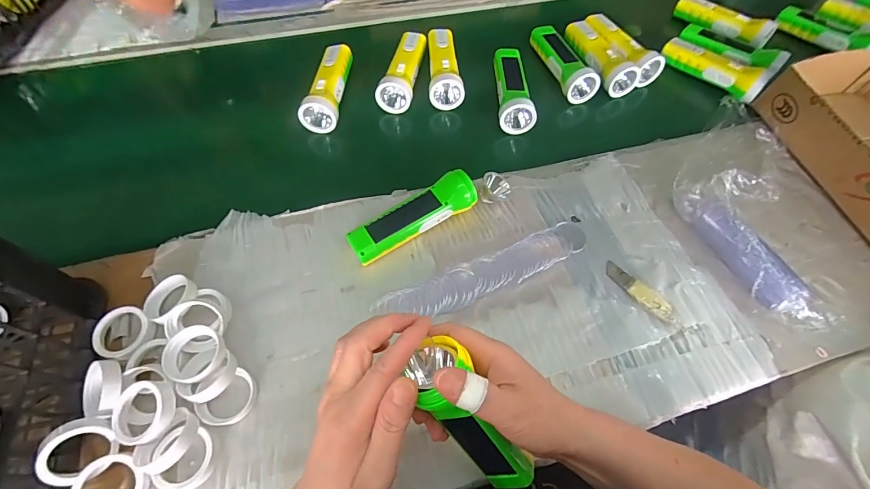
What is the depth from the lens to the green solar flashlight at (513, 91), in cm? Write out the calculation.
Edges: (511, 48), (519, 135)
Actual span across the line of sight ~ 13.4 cm
Span in the image = sqrt((519 - 511)**2 + (135 - 48)**2) = 87 px
Focal length ~ 390 px
Depth = focal length * actual span / span in the image = 390 * 13.4 / 87 = 60.1 cm
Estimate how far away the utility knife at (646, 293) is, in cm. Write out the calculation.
Edges: (606, 262), (678, 322)
Actual span across the line of sight ~ 11.4 cm
Span in the image = sqrt((678 - 606)**2 + (322 - 262)**2) = 94 px
Depth = focal length * actual span / span in the image = 390 * 11.4 / 94 = 47.3 cm
